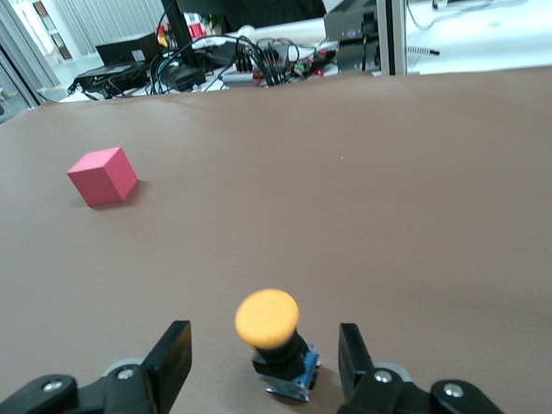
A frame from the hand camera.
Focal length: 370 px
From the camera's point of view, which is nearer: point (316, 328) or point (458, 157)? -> Point (316, 328)
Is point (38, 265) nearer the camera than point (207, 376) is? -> No
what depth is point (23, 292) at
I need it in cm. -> 41.3 centimetres
